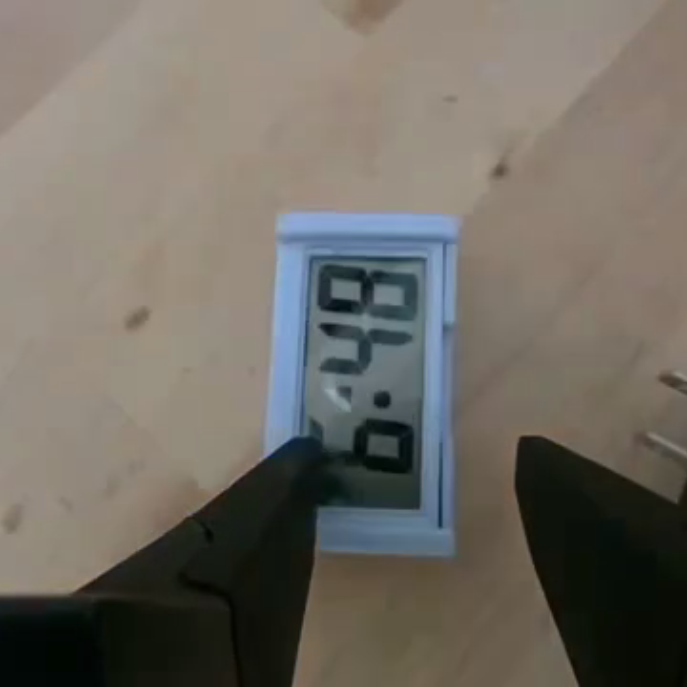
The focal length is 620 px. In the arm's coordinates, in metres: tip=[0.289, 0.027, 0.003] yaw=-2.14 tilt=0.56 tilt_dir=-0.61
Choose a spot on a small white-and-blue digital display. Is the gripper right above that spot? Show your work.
Small white-and-blue digital display: at (365, 384)
Spot straight below the gripper: (411, 458)
Error right in the image ≈ -0.009 m
Error up in the image ≈ 0.013 m
Image right, in the arm's axes = (cos(yaw), sin(yaw)) = (cos(-2.14), sin(-2.14)) = (-0.539, -0.842)
Image up, in the arm's axes = (-sin(yaw), cos(yaw)) = (0.842, -0.539)
Move = error right · image right + error up · image up = -0.009 · (-0.539, -0.842) + 0.013 · (0.842, -0.539) = (0.016, 0.001) m
New position = tip + move = (0.289, 0.027) + (0.016, 0.001) = (0.305, 0.028) m
Length of the move = √(0.016² + 0.001²) = 0.016 m
Lined up (within 0.02 m)? 0.016 < 0.02, so yes
